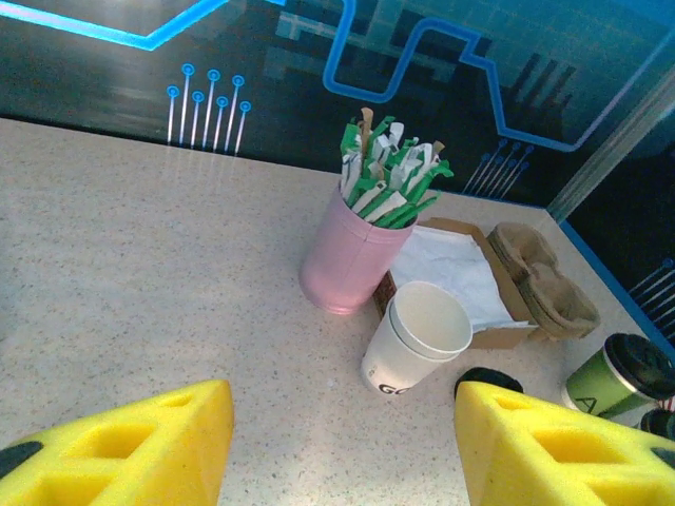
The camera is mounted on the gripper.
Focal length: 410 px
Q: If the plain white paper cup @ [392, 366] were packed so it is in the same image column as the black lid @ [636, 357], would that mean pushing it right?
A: yes
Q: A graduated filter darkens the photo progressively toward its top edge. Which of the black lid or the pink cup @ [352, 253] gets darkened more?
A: the pink cup
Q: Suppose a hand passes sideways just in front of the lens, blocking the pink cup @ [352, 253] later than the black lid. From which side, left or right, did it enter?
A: right
